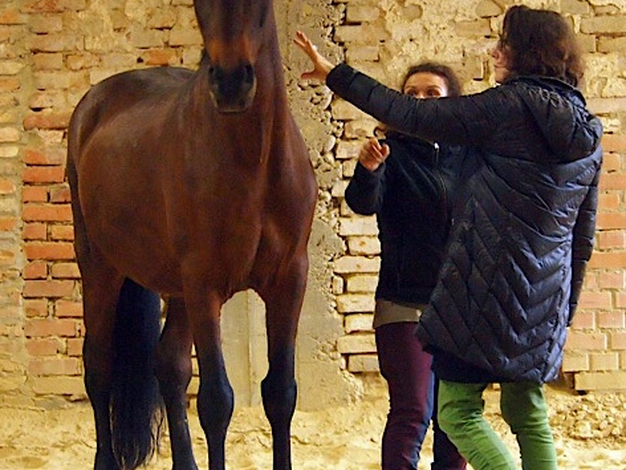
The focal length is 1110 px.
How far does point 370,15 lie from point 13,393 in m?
2.73

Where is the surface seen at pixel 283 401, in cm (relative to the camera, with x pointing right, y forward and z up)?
(-10, 372, -56)

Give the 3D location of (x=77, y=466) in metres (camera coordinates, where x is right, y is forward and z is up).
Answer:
(-1.13, 5.38, -1.11)

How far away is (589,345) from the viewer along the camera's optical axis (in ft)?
18.8

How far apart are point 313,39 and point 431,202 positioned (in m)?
2.34

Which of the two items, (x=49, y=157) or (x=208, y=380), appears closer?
(x=208, y=380)

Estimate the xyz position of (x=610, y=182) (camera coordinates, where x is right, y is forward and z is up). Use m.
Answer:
(1.55, 5.75, 0.27)

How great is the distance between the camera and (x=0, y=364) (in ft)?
19.3

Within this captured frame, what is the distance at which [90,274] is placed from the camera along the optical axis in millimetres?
4457

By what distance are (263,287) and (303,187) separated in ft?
1.17

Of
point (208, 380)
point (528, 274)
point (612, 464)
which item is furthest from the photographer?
point (612, 464)

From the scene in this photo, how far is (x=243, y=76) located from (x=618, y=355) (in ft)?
10.8

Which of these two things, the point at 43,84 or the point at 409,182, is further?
the point at 43,84

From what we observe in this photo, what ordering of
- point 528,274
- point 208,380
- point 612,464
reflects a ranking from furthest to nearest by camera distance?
point 612,464
point 208,380
point 528,274

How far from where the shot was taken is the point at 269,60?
3.51 metres

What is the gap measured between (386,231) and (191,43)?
248 cm

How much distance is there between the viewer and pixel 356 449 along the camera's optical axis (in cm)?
550

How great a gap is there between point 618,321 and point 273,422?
2.63m

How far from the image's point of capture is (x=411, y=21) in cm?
582

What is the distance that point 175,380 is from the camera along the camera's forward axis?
4.29m

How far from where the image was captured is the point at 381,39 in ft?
19.1

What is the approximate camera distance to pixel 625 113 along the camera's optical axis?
5756 millimetres

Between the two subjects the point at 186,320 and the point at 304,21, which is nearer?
the point at 186,320
